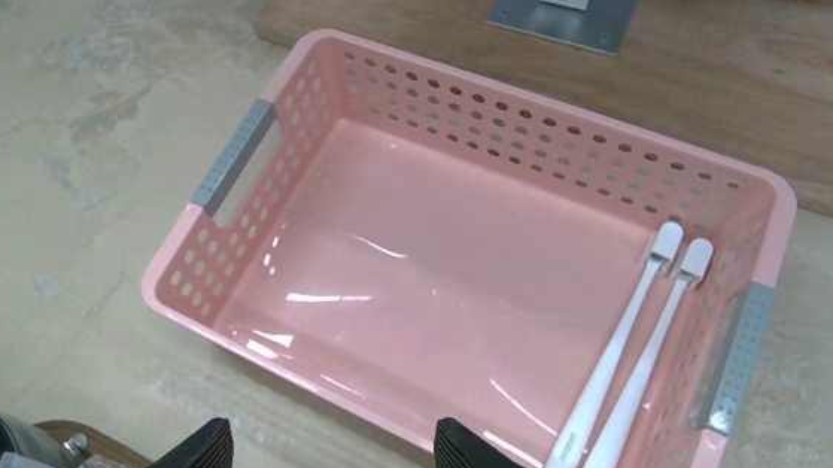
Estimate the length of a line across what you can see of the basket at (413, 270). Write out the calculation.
Physical span ≈ 29.9 cm
Edge pixels: (204, 180), (753, 362)
Span in pixels = √((753 − 204)² + (362 − 180)²) = 578 px
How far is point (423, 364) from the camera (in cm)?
40.1
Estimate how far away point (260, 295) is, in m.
0.434
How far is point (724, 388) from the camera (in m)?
0.296
